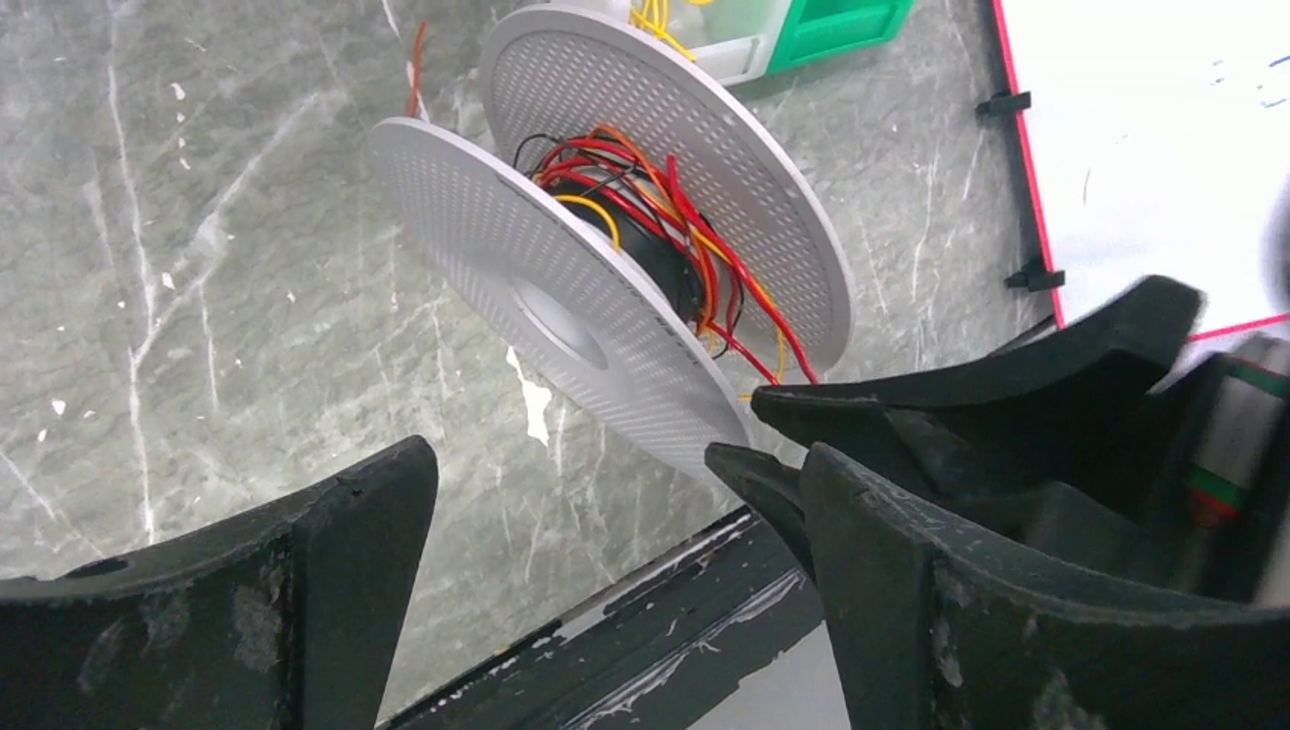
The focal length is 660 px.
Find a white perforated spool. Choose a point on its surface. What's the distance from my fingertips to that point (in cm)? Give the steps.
Where the fingertips would meet: pixel (616, 446), depth: about 14.9 cm
White perforated spool: pixel (580, 75), depth: about 23.4 cm
Forward = object depth - fingertip depth = 23.4 - 14.9 = 8.5 cm
Right of the fingertips: about -1.6 cm
Down from the fingertips: about -12.3 cm
Total distance = sqrt(forward^2 + right^2 + down^2) = sqrt(8.5^2 + (-1.6)^2 + (-12.3)^2) = 15.0 cm
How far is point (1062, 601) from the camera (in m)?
0.060
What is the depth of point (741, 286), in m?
0.257
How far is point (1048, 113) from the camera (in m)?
0.529
